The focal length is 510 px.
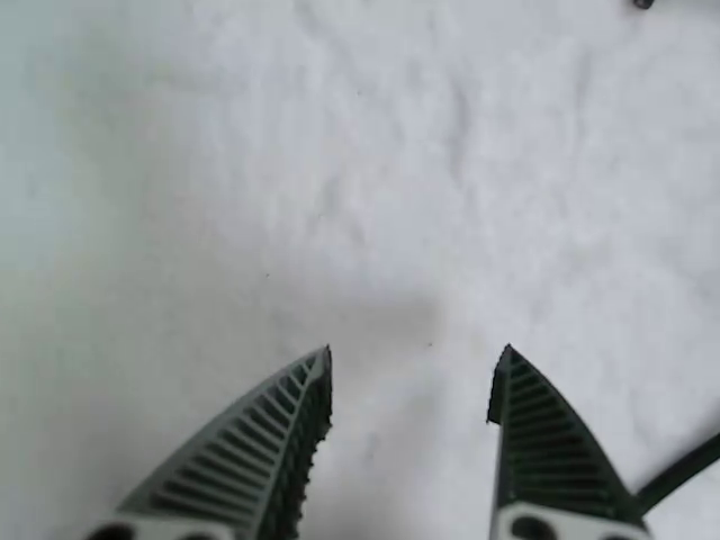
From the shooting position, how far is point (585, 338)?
14.0 centimetres

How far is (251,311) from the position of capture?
15.9 cm

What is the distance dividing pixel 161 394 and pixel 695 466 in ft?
0.520

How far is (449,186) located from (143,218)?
0.320 ft

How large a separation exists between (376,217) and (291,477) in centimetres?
8.0

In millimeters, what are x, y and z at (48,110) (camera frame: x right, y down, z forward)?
(-103, -53, 169)

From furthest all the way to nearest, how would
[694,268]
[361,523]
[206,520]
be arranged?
[361,523] → [694,268] → [206,520]

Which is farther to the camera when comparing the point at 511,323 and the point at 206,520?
the point at 511,323

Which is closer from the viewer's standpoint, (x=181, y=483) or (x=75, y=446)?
(x=181, y=483)

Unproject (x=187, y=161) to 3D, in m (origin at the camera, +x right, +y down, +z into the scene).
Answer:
(-0.054, -0.035, 0.160)

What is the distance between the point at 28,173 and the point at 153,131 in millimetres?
49

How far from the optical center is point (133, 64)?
162mm

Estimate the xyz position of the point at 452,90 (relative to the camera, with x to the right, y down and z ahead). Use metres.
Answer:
(0.026, -0.051, 0.143)

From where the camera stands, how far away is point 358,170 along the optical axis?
15.0cm

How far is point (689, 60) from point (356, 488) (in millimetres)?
151

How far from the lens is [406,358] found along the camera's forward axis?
0.494ft

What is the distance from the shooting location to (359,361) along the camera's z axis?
15.3 cm

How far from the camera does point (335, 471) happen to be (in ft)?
0.515

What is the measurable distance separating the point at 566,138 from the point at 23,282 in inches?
7.08

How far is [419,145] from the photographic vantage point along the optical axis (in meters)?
0.146

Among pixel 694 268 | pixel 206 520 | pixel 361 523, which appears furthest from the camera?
pixel 361 523

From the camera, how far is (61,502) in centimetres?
17.7

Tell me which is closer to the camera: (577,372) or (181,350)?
(577,372)
